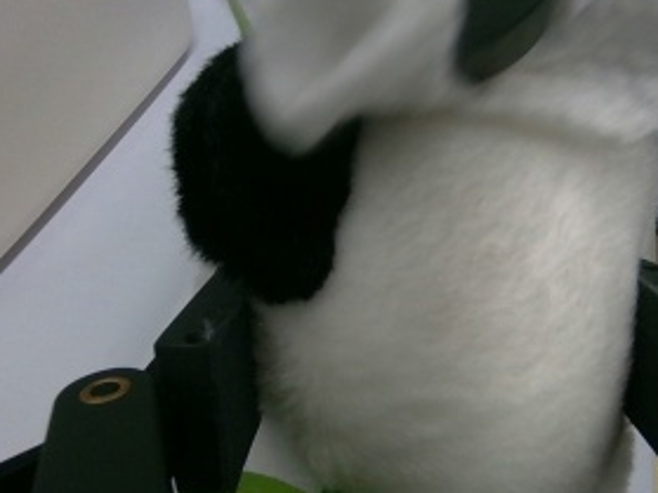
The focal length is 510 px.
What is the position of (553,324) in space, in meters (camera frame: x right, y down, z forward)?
(0.029, 0.010, 0.064)

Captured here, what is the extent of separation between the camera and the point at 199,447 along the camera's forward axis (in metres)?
0.077

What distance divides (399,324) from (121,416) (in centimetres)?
3.7

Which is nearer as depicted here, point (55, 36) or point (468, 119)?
point (468, 119)

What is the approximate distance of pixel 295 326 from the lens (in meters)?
0.076

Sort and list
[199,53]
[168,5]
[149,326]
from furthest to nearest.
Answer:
[199,53]
[168,5]
[149,326]

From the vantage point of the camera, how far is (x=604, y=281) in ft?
0.219

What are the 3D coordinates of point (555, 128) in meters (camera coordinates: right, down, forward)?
(0.029, -0.015, 0.063)

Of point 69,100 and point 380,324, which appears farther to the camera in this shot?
point 69,100

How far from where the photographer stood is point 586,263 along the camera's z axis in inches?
2.55

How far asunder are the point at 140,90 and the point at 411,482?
0.302m

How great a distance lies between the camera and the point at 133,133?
1.040 ft

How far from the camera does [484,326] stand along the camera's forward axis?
0.206 ft

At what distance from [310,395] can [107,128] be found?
268mm

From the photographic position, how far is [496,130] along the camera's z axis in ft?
0.198

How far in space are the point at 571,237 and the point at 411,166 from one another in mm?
23

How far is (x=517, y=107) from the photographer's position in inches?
2.47

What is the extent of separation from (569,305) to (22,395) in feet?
0.779

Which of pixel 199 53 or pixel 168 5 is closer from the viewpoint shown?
pixel 168 5

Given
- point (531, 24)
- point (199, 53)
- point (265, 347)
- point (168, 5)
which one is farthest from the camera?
point (199, 53)

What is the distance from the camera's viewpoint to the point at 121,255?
270 mm

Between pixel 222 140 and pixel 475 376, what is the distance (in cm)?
4.5

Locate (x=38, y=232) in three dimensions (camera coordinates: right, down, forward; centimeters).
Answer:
(-14.6, -0.7, 27.9)
